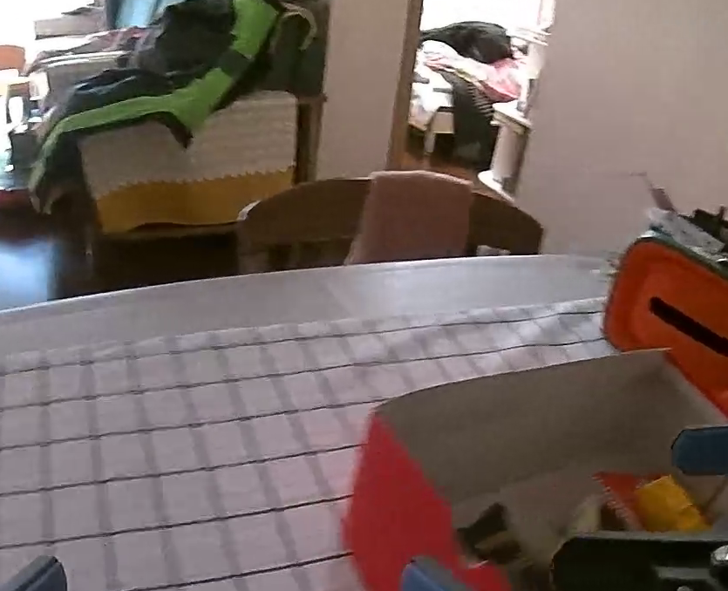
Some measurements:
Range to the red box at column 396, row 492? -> 0.35 m.
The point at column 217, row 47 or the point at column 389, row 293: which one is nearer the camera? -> The point at column 389, row 293.
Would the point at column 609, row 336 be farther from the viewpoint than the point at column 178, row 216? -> No.
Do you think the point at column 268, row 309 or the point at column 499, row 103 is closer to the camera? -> The point at column 268, row 309.
